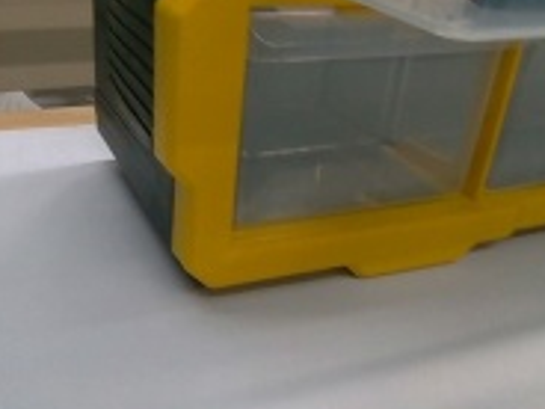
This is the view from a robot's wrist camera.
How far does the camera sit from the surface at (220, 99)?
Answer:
Its depth is about 0.205 m.
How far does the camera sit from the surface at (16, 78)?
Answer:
Its depth is about 1.348 m.
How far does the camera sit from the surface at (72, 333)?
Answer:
Its depth is about 0.218 m.
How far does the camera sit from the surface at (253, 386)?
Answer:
Its depth is about 0.206 m.
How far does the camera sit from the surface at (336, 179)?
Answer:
Its depth is about 0.261 m.
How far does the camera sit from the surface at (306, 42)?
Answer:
Its depth is about 0.213 m.
